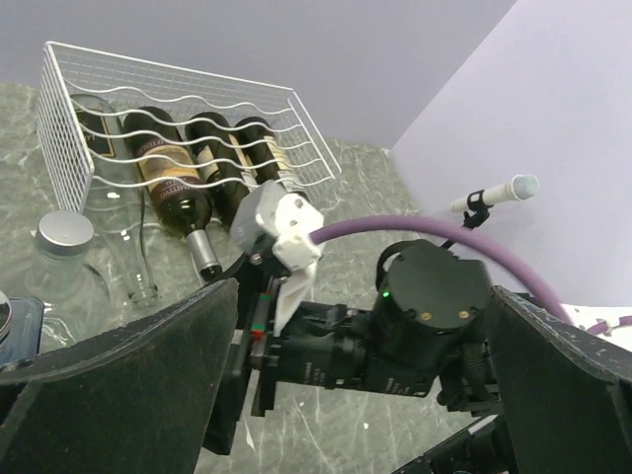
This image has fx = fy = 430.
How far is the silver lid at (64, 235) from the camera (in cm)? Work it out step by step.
Real size ≈ 3.4 cm
Edges: (61, 256), (68, 211)
Size in the image = √((68 - 61)² + (256 - 211)²) = 46 px
Depth = focal length · real size / size in the image = 430 · 3.4 / 46 = 31.8 cm
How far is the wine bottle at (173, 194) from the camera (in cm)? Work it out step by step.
Real size ≈ 5.7 cm
Edges: (153, 203), (193, 187)
Size in the image = √((193 - 153)² + (203 - 187)²) = 43 px
Depth = focal length · real size / size in the image = 430 · 5.7 / 43 = 57.0 cm
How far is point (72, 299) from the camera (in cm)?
36.2
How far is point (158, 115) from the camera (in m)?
0.65
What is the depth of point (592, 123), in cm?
83.1
